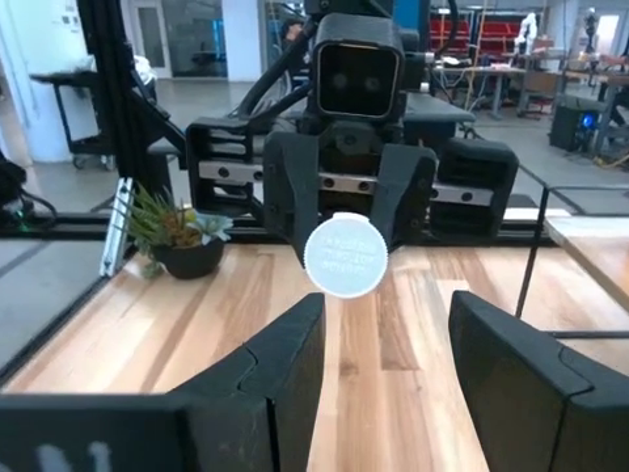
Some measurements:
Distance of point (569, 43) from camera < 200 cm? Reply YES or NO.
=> NO
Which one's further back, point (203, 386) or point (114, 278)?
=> point (114, 278)
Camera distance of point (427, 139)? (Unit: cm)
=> 105.3
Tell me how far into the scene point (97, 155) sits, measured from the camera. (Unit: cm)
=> 384.6
